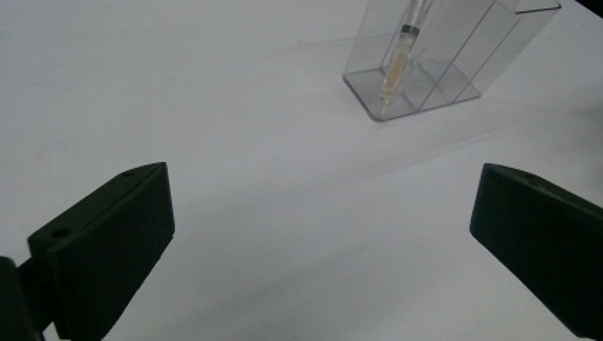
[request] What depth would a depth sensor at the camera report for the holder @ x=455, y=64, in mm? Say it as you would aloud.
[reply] Two hundred thirty-three millimetres
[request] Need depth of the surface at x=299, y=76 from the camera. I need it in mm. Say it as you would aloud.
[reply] Two hundred sixty millimetres
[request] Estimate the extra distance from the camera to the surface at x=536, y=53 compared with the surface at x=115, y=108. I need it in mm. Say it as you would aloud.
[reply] One hundred forty-seven millimetres
